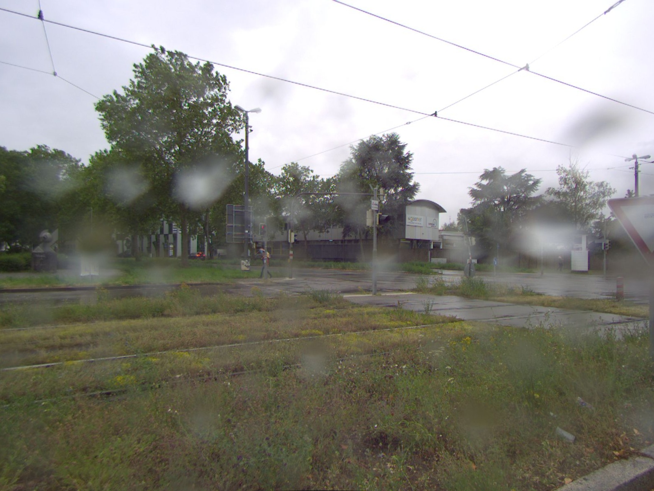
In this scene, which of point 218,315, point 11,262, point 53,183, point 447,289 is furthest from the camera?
point 53,183

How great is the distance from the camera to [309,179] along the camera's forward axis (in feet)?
190

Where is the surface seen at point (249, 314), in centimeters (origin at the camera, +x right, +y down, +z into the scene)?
(-173, 146, 896)

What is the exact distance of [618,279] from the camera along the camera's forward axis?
13334 millimetres

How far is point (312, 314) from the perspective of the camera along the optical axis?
359 inches

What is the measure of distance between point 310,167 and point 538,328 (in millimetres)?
53690

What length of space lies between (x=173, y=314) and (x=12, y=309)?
320cm

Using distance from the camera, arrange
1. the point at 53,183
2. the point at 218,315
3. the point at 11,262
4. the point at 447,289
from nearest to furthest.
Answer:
the point at 218,315 < the point at 447,289 < the point at 11,262 < the point at 53,183

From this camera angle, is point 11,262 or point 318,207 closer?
point 11,262

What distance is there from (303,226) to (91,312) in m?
54.4

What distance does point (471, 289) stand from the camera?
1475 cm

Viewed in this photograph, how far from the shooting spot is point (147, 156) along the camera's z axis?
1384 inches

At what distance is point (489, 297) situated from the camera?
13.2m

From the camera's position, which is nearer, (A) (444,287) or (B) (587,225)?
(B) (587,225)

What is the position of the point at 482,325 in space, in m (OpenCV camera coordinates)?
(3.00, 1.48, 7.74)

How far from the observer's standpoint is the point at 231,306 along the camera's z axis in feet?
32.9

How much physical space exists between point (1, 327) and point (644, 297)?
16.9 meters

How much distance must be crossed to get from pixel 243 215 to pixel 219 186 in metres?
8.31

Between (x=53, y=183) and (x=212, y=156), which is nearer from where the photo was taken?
(x=212, y=156)

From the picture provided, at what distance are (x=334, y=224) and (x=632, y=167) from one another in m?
41.3

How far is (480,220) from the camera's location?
51.7 m

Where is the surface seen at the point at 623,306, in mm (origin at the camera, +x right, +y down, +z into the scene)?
(8165, 1611, 11125)

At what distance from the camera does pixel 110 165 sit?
104 ft
